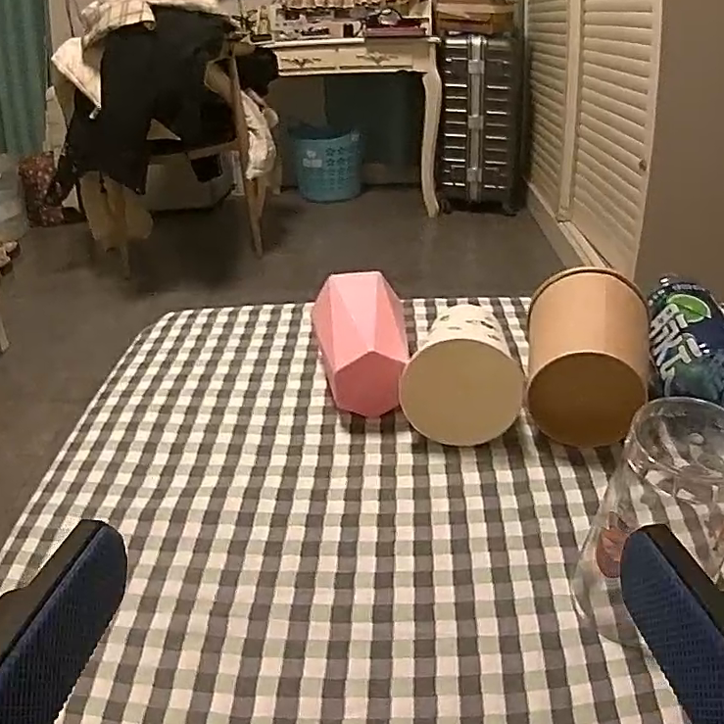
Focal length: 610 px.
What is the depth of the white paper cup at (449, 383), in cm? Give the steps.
True size ~ 7.1 cm
Edges: (403, 408), (511, 352)
Apparent size = sqrt((511 - 403)**2 + (408 - 352)**2) = 122 px
Distance from the camera = focal length * true size / apparent size = 610 * 7.1 / 122 = 35.5 cm
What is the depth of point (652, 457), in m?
0.207
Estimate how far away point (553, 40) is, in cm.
184.2
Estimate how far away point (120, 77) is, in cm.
133.8
